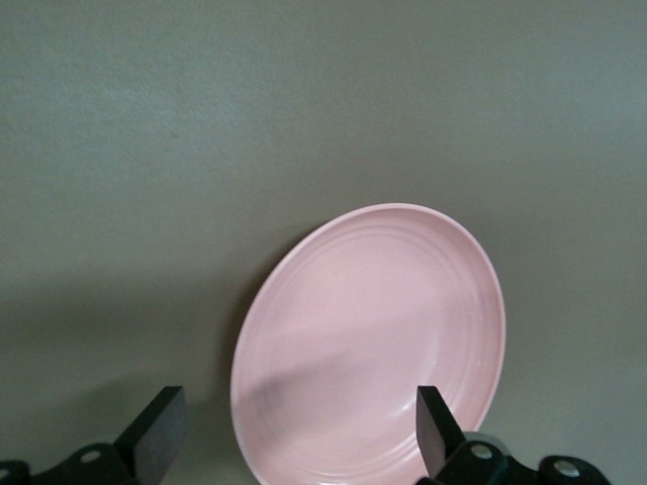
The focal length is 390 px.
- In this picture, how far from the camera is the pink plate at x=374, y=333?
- Seen from the camera, the pink plate at x=374, y=333 lies at a depth of 261 millimeters.
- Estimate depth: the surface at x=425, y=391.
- The camera sees the surface at x=425, y=391 at a depth of 142 millimeters.
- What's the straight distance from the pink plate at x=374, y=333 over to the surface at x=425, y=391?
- The vector from the pink plate at x=374, y=333 to the surface at x=425, y=391 has a length of 119 millimeters.
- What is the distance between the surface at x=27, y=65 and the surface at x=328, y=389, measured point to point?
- The distance separating the surface at x=27, y=65 and the surface at x=328, y=389 is roughly 228 millimeters.
